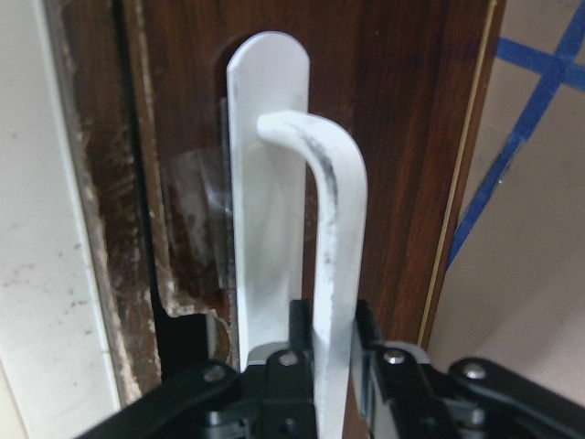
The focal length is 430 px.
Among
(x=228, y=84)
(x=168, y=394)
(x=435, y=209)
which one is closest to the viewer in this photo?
(x=168, y=394)

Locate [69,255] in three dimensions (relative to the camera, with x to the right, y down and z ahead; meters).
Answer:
(-0.062, 0.010, 0.116)

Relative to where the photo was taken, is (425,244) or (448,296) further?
(448,296)

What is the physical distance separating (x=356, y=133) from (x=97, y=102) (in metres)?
0.10

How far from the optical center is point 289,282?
157 mm

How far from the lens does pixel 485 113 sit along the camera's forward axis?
233 millimetres

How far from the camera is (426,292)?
0.888 feet

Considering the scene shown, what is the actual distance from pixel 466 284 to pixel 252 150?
19.8cm

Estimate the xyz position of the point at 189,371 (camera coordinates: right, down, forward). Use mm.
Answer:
(-27, 37, 104)

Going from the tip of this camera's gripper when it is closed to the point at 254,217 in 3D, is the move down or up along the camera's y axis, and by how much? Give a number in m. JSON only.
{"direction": "up", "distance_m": 0.039}

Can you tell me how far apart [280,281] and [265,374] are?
5.3 cm

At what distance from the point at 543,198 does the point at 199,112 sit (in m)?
0.19

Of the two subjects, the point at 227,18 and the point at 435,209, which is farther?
the point at 435,209

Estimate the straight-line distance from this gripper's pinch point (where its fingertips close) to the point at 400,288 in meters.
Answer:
0.10

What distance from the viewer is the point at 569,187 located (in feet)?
0.70

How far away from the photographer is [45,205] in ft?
0.35

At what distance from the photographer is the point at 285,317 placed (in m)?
0.16

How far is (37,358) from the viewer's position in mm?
121

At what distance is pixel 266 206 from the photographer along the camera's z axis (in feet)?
0.45

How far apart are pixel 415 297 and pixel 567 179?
10.5cm

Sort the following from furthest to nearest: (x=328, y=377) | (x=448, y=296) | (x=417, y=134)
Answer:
(x=448, y=296) → (x=417, y=134) → (x=328, y=377)

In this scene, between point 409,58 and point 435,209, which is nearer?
point 409,58

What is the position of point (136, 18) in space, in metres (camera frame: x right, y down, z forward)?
(-0.038, -0.046, 0.100)

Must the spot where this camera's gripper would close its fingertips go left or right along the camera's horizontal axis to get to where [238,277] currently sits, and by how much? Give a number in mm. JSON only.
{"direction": "left", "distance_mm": 32}

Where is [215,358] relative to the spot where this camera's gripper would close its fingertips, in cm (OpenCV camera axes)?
(-4.3, 1.4, 0.3)

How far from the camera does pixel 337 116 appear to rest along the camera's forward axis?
15.7 centimetres

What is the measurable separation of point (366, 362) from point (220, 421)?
4.4 cm
